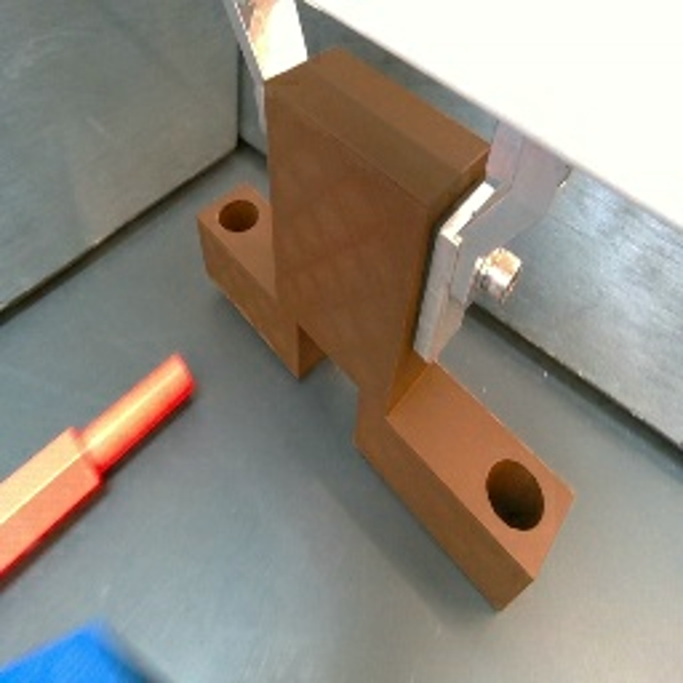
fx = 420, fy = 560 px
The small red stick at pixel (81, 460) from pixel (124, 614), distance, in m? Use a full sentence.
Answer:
The straight-line distance between the small red stick at pixel (81, 460) and pixel (124, 614) is 0.045 m.
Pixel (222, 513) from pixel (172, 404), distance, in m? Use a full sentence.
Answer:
The straight-line distance between pixel (222, 513) and pixel (172, 404) is 0.042 m.
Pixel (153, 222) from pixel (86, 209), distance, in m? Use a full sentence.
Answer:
The straight-line distance between pixel (153, 222) and pixel (86, 209) is 0.037 m.
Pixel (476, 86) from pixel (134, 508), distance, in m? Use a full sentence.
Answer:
The straight-line distance between pixel (476, 86) and pixel (134, 508) is 0.164 m.
